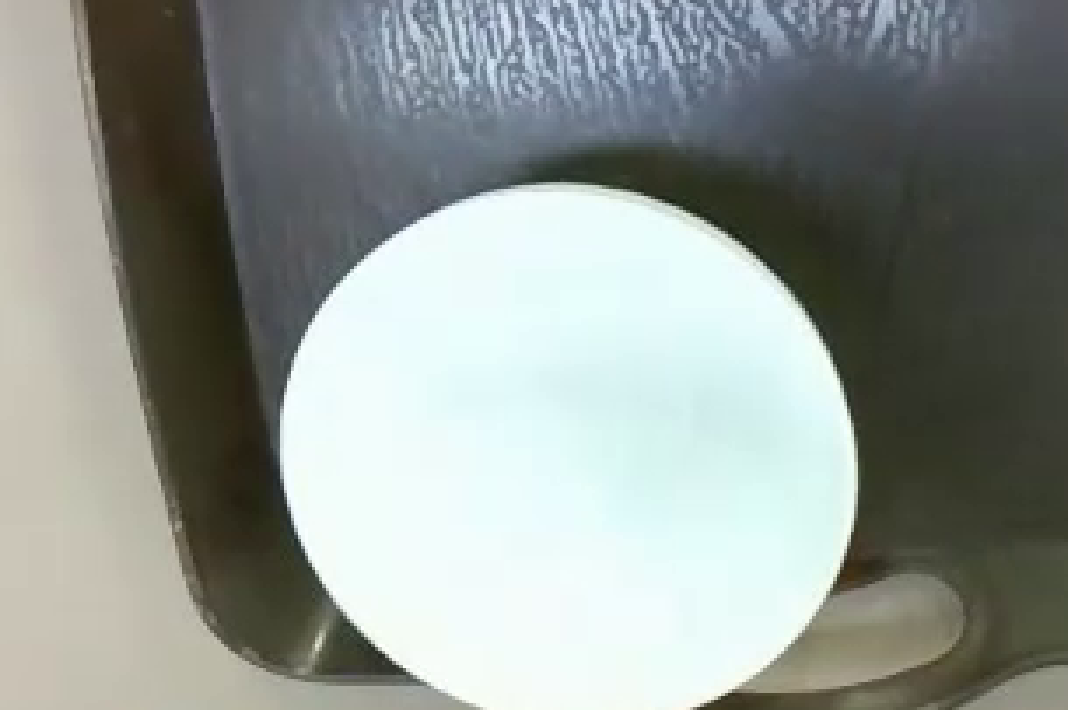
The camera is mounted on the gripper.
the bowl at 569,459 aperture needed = 11.2 cm
